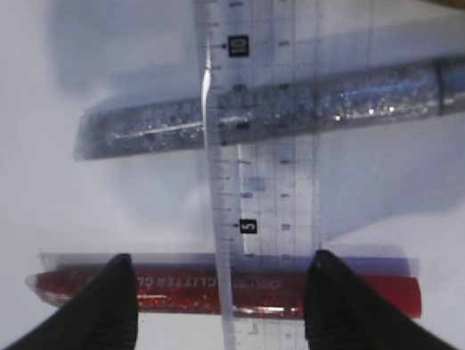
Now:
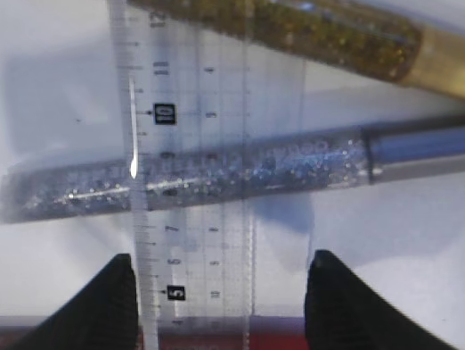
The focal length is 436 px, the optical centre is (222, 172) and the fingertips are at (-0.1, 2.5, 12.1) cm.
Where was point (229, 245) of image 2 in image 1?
[299, 178]
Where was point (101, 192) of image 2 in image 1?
[174, 127]
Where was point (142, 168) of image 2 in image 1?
[215, 102]
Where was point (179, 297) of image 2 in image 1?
[251, 230]
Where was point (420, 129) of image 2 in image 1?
out of view
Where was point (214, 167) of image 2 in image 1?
[283, 100]
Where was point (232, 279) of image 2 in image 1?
[303, 211]
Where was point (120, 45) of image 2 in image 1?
out of view
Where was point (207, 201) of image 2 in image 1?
[278, 134]
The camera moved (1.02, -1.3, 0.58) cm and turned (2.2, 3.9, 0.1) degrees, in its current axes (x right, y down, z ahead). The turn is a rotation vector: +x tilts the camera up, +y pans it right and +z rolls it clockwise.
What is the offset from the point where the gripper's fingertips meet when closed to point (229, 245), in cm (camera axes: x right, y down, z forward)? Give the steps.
Same point in image 1: (299, 178)
Lens distortion: small
Without the rotation = (299, 178) rotated by (-2.2, -3.9, -0.1) degrees = (269, 195)
Disparity in y = 195 − 245 = -50 px
Pixels from centre = 195 − 172 = 23 px
Depth = (focal length × move down − pixels from centre × move ahead) ÷ disparity = (436 × (-1.3) − 23 × 0.58) ÷ (-50) = (-566.8 − 13.34) ÷ (-50) = -580.14 ÷ (-50) = 11.6 cm
Right of the camera = (x − centre x) × depth ÷ focal length = (229 − 222) × 11.6 ÷ 436 = 0.2 cm
Down from the camera = (y − centre y) × depth ÷ focal length = (245 − 172) × 11.6 ÷ 436 = 1.9 cm
Offset = (right, down, depth) − fingertips = (0.2, 1.9, 11.6) − (-0.1, 2.5, 12.1) = (0.3, -0.6, -0.5) cm
Would the fingertips close on that exact spot? yes
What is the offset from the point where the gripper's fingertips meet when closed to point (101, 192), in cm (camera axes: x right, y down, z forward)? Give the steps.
Same point in image 1: (174, 127)
Lens distortion: small
Without the rotation = (174, 127) rotated by (-2.2, -3.9, -0.1) degrees = (144, 144)
Disparity in y = 144 − 192 = -48 px
Pixels from centre = 144 − 172 = -28 px
Depth = (focal length × move down − pixels from centre × move ahead) ÷ disparity = (436 × (-1.3) − (-28) × 0.58) ÷ (-48) = (-566.8 − (-16.24)) ÷ (-48) = -550.56 ÷ (-48) = 11.5 cm
Right of the camera = (x − centre x) × depth ÷ focal length = (101 − 222) × 11.5 ÷ 436 = -3.2 cm
Down from the camera = (y − centre y) × depth ÷ focal length = (192 − 172) × 11.5 ÷ 436 = 0.5 cm
Offset = (right, down, depth) − fingertips = (-3.2, 0.5, 11.5) − (-0.1, 2.5, 12.1) = (-3.1, -2.0, -0.6) cm
Would the fingertips close on that exact spot? no
